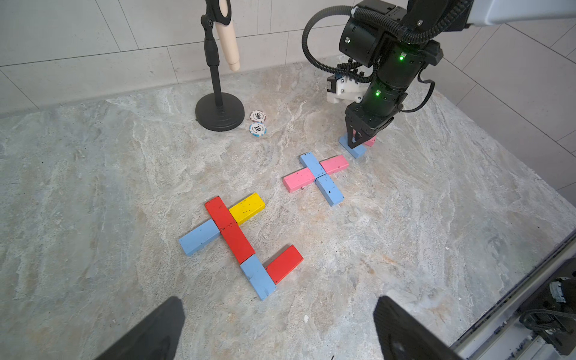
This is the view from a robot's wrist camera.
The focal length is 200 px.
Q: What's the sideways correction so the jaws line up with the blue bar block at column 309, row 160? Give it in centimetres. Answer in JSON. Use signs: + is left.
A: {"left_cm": -6.3}
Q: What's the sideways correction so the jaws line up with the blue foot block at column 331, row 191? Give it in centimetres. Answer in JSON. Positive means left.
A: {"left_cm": -10.3}
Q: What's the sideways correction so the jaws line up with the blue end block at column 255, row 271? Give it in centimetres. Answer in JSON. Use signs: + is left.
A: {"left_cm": 3.8}
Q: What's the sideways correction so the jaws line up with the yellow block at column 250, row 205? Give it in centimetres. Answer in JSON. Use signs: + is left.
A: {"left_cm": 5.3}
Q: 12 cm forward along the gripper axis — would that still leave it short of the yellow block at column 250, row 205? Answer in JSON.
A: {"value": true}
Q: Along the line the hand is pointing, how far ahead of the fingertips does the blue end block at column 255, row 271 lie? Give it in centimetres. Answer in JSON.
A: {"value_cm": 16.3}
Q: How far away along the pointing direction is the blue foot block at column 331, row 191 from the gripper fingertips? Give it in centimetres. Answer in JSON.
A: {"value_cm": 29.5}
